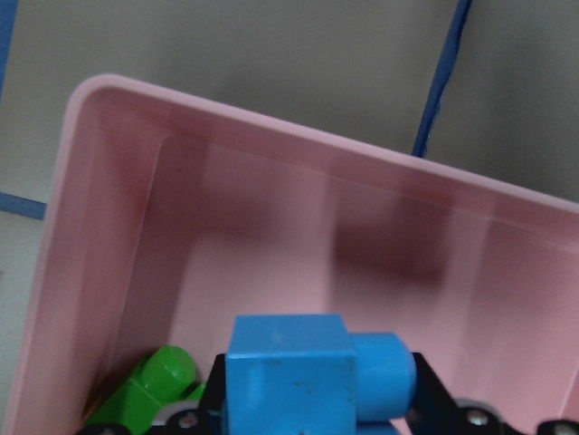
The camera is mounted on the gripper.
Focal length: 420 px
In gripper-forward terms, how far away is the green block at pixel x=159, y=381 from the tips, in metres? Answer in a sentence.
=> Counting only the direction the gripper points, the green block at pixel x=159, y=381 is ahead of the jaw tips by 0.066 metres.
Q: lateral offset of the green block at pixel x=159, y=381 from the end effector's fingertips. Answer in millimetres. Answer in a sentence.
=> The lateral offset of the green block at pixel x=159, y=381 from the gripper fingertips is 86 millimetres left.
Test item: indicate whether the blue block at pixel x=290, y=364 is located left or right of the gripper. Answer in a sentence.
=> Relative to my fingers, the blue block at pixel x=290, y=364 is on my left.
